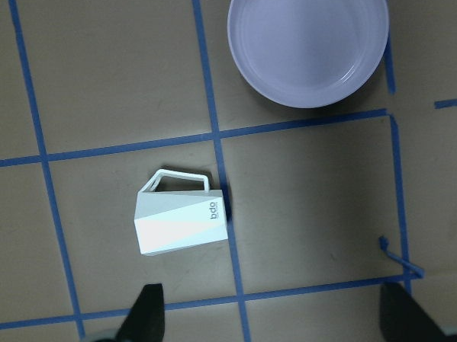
L/R of the plate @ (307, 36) w.r.t. gripper = Right
TCP advance needed to reach the plate = 0.316 meters
